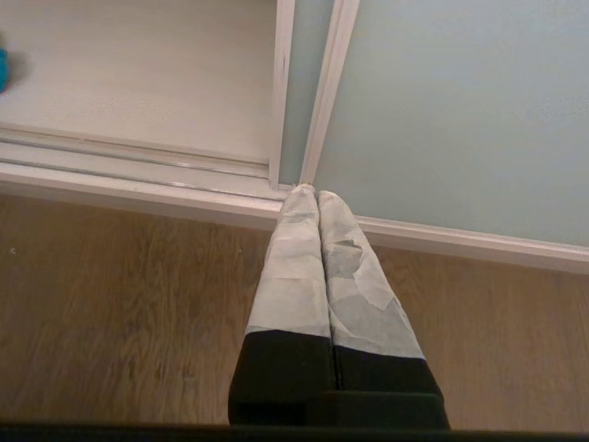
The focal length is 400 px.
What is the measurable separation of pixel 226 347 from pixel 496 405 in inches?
17.83

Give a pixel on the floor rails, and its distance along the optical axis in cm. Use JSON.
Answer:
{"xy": [85, 154], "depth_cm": 68.0}

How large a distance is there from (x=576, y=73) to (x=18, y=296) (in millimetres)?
818

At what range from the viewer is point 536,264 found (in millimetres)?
750

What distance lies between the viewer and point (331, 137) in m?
0.48

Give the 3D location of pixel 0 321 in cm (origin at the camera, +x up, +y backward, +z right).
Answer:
(-16.5, -62.1, -48.4)

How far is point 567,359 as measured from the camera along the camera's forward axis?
70.1cm

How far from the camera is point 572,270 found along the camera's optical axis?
2.479ft

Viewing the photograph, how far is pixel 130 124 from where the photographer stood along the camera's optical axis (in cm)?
70.4

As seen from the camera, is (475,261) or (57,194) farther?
(475,261)

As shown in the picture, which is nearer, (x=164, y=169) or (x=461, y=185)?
(x=461, y=185)

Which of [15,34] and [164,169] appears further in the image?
[15,34]

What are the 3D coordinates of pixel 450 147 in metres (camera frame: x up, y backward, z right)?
(0.088, -0.484, 0.187)

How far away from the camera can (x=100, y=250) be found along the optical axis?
2.249 feet

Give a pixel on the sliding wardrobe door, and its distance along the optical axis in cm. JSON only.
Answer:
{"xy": [496, 110], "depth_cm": 42.5}

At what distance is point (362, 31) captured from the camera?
34.8cm

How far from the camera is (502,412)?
0.65 metres

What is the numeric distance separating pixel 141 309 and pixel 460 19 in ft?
1.97

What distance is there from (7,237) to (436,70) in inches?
28.82
